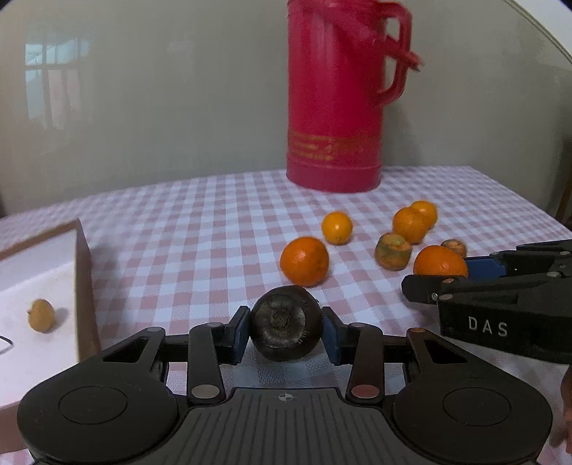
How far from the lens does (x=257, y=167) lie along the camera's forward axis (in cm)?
49.5

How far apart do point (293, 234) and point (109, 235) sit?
225 mm

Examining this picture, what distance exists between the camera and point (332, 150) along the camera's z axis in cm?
35.6

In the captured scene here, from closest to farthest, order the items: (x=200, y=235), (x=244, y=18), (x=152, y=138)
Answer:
(x=200, y=235) < (x=244, y=18) < (x=152, y=138)

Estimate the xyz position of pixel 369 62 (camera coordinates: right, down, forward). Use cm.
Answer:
(10.7, -22.1, 29.1)

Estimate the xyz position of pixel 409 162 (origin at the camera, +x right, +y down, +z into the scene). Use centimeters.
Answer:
(26.9, -15.7, 54.1)

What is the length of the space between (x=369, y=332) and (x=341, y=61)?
0.326 meters

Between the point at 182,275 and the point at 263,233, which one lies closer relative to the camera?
the point at 182,275

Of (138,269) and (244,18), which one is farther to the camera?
(244,18)

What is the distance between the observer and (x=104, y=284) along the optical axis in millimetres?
212

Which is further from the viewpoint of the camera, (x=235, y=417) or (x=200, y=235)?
(x=200, y=235)

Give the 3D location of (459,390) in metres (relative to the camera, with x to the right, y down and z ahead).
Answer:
(0.045, 0.040, 0.051)

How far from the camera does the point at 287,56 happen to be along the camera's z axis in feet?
1.321

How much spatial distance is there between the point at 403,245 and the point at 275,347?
156 mm

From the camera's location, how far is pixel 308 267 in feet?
0.653

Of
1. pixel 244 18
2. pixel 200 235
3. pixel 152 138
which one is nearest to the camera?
pixel 200 235

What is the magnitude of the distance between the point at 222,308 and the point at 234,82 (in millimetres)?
383

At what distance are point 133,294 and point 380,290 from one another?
208 millimetres

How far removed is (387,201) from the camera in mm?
359

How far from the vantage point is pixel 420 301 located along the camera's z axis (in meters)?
0.164

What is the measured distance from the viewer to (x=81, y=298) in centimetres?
15.0

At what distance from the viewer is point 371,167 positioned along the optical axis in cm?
37.7

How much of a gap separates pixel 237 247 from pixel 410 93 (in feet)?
1.547
